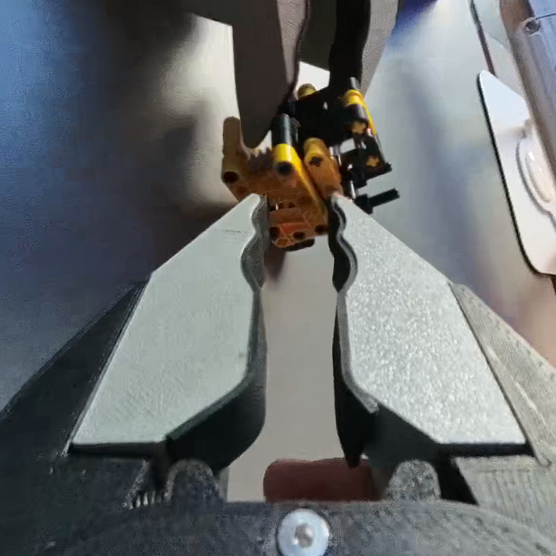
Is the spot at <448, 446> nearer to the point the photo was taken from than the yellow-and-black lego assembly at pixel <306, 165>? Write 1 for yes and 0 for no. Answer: 1
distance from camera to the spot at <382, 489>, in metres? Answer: Maybe 0.102 metres.
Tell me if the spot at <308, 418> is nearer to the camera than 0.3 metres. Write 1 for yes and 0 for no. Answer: 1
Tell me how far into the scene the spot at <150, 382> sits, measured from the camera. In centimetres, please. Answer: I'd say 7.6 centimetres.
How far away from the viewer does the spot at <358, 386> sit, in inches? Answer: The depth is 2.9 inches.
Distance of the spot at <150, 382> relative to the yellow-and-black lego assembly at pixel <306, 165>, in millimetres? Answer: I'd say 88 millimetres.
